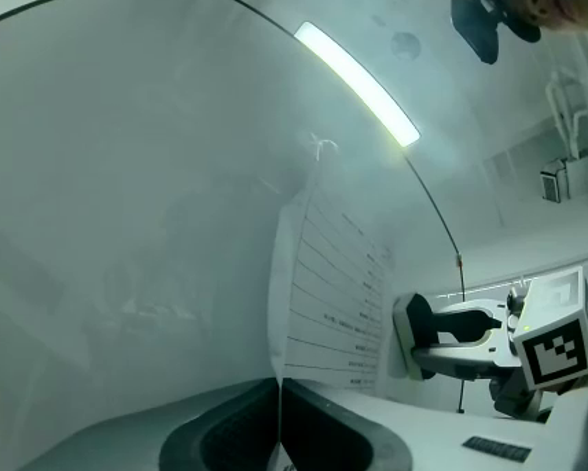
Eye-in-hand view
1. Where along the depth axis is the spot at (254, 273), counting from the camera? Tell me briefly.
Roughly 13.7 cm.
2. Where along the depth axis is the spot at (416, 330), counting from the camera? Tell me briefly.
Roughly 22.1 cm.
3. Where along the depth axis is the spot at (133, 208), counting from the camera? Tell me briefly.
Roughly 9.9 cm.
